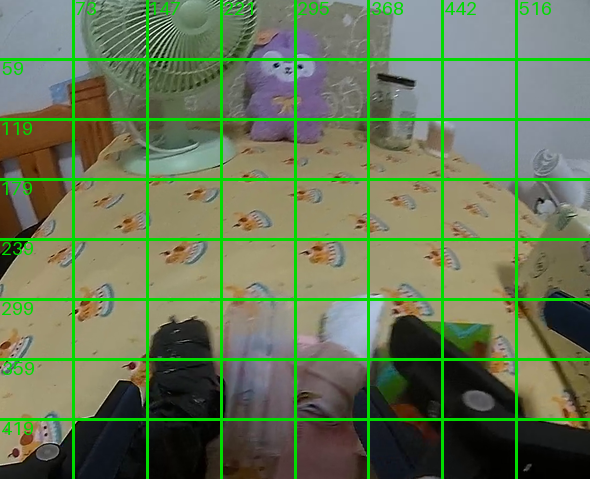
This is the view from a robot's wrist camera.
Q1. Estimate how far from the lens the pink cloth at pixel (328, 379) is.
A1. Approx. 14.2 cm.

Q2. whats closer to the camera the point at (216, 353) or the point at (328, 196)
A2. The point at (216, 353).

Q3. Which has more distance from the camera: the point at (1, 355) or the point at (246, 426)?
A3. The point at (1, 355).

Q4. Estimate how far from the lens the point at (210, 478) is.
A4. Approx. 12.0 cm.

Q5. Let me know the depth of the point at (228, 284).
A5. Approx. 23.7 cm.

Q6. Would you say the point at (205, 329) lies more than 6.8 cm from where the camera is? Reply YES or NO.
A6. YES.

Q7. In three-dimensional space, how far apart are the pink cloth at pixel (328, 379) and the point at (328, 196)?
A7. Approx. 26.3 cm.

